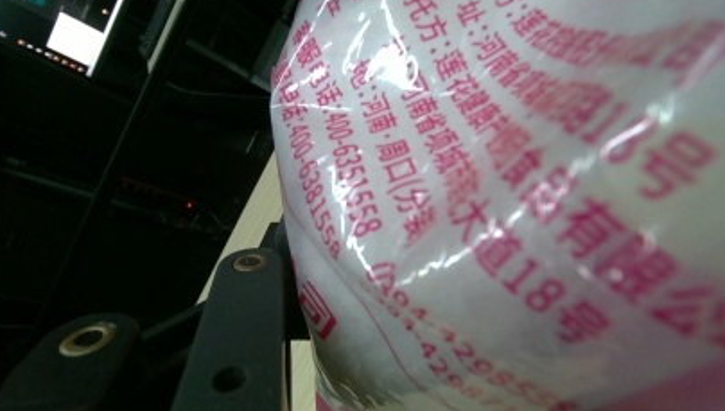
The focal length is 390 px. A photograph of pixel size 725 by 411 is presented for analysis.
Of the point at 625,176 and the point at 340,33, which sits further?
the point at 340,33

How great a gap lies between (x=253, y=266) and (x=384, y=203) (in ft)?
0.11

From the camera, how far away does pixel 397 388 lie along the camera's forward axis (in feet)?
0.24

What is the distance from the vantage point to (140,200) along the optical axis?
5.934ft

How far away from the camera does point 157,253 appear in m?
1.37

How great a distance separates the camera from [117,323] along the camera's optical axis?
0.214 feet

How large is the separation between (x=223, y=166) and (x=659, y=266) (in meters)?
1.75

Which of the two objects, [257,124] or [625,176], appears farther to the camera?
[257,124]

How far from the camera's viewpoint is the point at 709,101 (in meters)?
0.04

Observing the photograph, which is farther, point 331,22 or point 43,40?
point 43,40

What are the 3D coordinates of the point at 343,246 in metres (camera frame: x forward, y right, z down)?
(0.072, -0.003, 0.008)

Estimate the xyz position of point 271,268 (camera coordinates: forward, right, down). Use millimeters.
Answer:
(85, -20, 14)

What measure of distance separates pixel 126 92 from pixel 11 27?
0.34 meters

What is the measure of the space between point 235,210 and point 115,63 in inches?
32.10

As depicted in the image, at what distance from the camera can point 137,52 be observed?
4.593 feet

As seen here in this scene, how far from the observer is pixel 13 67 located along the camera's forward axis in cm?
129.1

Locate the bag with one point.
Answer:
[528,192]

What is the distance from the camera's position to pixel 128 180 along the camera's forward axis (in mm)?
1752
